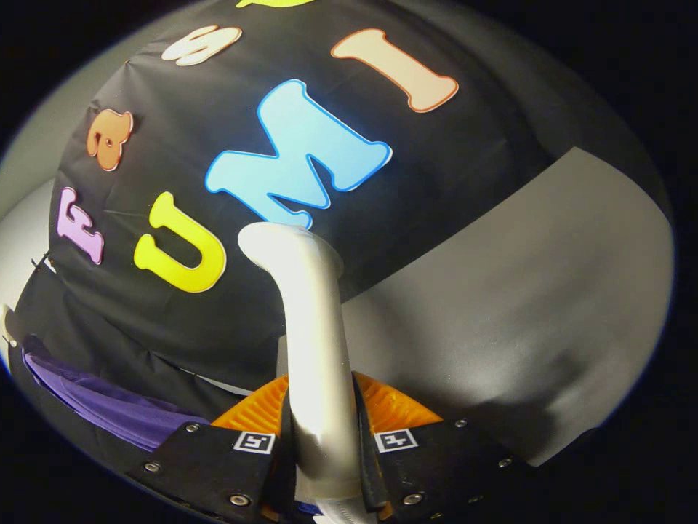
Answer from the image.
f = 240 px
distance between the garment steamer near <309, 342> and the point at <403, 411> = 6.1 centimetres
distance between the point at <229, 200> and the point at <318, 268> = 46.5 centimetres
distance between the point at <313, 265> and the point at <507, 240> = 18.4 centimetres
distance between the point at <524, 282> and the point at <149, 200> = 76.5 centimetres
farther item, the garment steamer near <309, 342> vs the point at <313, 265> = The point at <313, 265>
camera-to-point at <507, 240> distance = 19.2 centimetres
